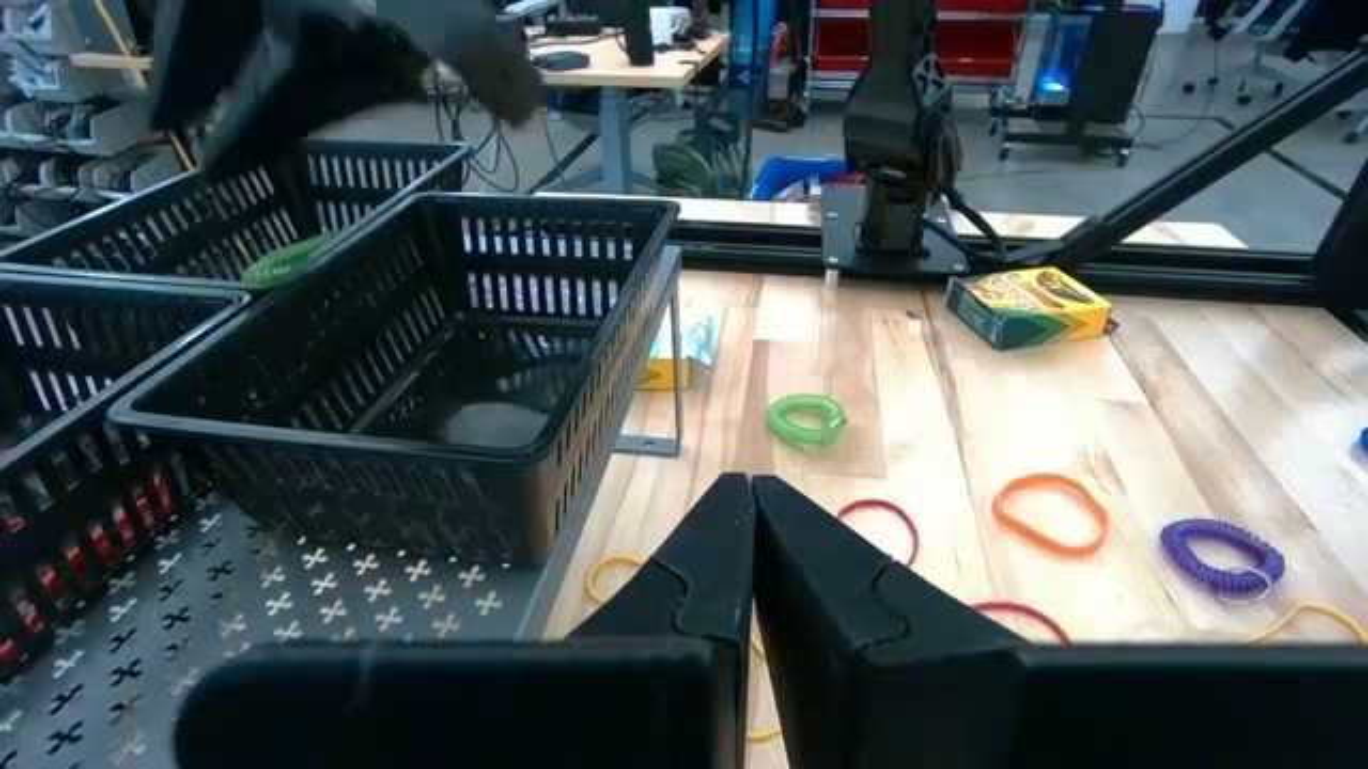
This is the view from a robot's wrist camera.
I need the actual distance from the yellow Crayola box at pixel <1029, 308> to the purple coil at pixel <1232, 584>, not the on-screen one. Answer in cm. Close to 25 centimetres.
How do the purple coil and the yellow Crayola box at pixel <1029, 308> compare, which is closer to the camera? It's the purple coil.
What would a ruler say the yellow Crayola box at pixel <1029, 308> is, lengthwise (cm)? 11 centimetres end to end.
